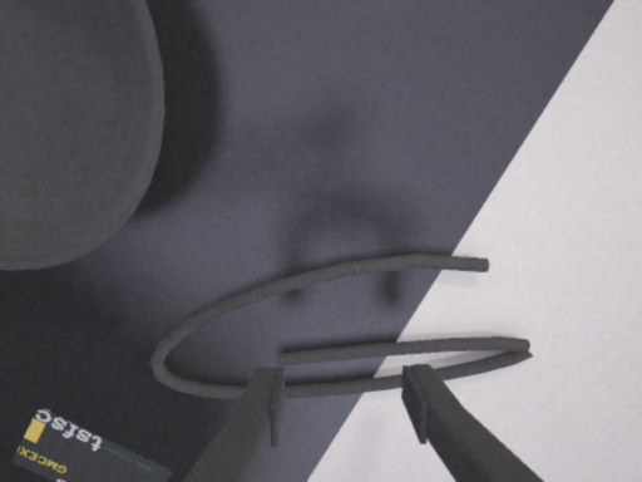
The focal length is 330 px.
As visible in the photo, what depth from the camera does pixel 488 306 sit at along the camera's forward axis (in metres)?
0.159

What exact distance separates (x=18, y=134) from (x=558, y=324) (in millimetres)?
253

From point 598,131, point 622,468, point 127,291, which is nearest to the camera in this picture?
point 598,131

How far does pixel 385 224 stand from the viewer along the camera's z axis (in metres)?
0.147

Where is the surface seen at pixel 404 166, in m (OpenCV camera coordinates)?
(0.035, -0.031, 0.139)

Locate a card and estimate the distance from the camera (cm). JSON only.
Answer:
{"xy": [80, 455], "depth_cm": 20.2}

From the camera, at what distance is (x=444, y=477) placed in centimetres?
19.7

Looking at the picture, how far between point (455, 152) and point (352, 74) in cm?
5.1

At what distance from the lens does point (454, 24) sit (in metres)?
0.121

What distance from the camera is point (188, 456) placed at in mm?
200

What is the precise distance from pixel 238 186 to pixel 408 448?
17.2 centimetres

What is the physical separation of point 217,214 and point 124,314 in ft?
0.245

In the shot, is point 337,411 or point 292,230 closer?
point 292,230

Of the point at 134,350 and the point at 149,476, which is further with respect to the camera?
the point at 149,476

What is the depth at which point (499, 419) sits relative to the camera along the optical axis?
0.181 metres

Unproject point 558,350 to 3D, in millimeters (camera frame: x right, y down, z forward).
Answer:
(117, 54, 165)

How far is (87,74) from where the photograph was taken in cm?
12.8

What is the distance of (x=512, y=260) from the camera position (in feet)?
0.494
